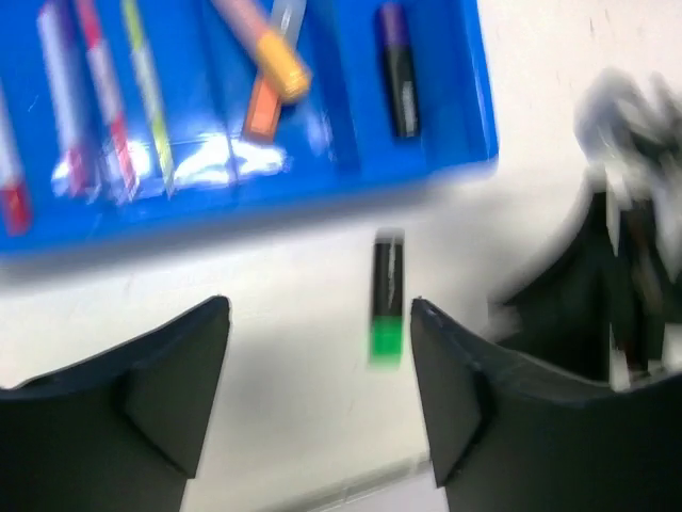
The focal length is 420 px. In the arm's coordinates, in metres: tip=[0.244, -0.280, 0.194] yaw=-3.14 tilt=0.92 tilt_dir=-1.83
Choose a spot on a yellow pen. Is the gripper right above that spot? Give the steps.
Yellow pen: pixel (143, 63)
Where the gripper would land: (252, 279)
Offset right in the image ≈ -0.077 m
Offset up in the image ≈ 0.151 m
Image right, in the arm's axes = (cos(yaw), sin(yaw)) = (cos(-3.14), sin(-3.14)) = (-1.000, -0.002)
Image up, in the arm's axes = (-sin(yaw), cos(yaw)) = (0.002, -1.000)
Move = offset right · image right + offset up · image up = -0.077 · (-1.000, -0.002) + 0.151 · (0.002, -1.000) = (0.077, -0.151) m
Target = tip + move = (0.244, -0.280) + (0.077, -0.151) = (0.321, -0.431) m
Distance to move = √(0.077² + (-0.151)²) = 0.169 m
Lined up (within 0.02 m)? 0.169 ≥ 0.02, so no
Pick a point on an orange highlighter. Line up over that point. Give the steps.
Orange highlighter: pixel (257, 116)
Where the gripper would land: (252, 279)
Offset right in the image ≈ -0.001 m
Offset up in the image ≈ 0.116 m
Image right, in the arm's axes = (cos(yaw), sin(yaw)) = (cos(-3.14), sin(-3.14)) = (-1.000, -0.002)
Image up, in the arm's axes = (-sin(yaw), cos(yaw)) = (0.002, -1.000)
Move = offset right · image right + offset up · image up = -0.001 · (-1.000, -0.002) + 0.116 · (0.002, -1.000) = (0.001, -0.116) m
Target = tip + move = (0.244, -0.280) + (0.001, -0.116) = (0.245, -0.396) m
Distance to move = √(0.001² + (-0.116)²) = 0.116 m
Lined up before the move (within 0.02 m)? 0.116 ≥ 0.02, so no
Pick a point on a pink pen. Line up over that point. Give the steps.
Pink pen: pixel (100, 63)
Where the gripper would land: (252, 279)
Offset right in the image ≈ -0.103 m
Offset up in the image ≈ 0.145 m
Image right, in the arm's axes = (cos(yaw), sin(yaw)) = (cos(-3.14), sin(-3.14)) = (-1.000, -0.002)
Image up, in the arm's axes = (-sin(yaw), cos(yaw)) = (0.002, -1.000)
Move = offset right · image right + offset up · image up = -0.103 · (-1.000, -0.002) + 0.145 · (0.002, -1.000) = (0.103, -0.145) m
Target = tip + move = (0.244, -0.280) + (0.103, -0.145) = (0.347, -0.425) m
Distance to move = √(0.103² + (-0.145)²) = 0.178 m
Lined up before the move (within 0.02 m)? 0.178 ≥ 0.02, so no
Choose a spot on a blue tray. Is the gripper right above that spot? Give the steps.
Blue tray: pixel (335, 146)
Where the gripper would land: (252, 279)
Offset right in the image ≈ 0.062 m
Offset up in the image ≈ 0.104 m
Image right, in the arm's axes = (cos(yaw), sin(yaw)) = (cos(-3.14), sin(-3.14)) = (-1.000, -0.002)
Image up, in the arm's axes = (-sin(yaw), cos(yaw)) = (0.002, -1.000)
Move = offset right · image right + offset up · image up = 0.062 · (-1.000, -0.002) + 0.104 · (0.002, -1.000) = (-0.062, -0.104) m
Target = tip + move = (0.244, -0.280) + (-0.062, -0.104) = (0.182, -0.384) m
Distance to move = √((-0.062)² + (-0.104)²) = 0.121 m
Lined up (within 0.02 m)? 0.121 ≥ 0.02, so no
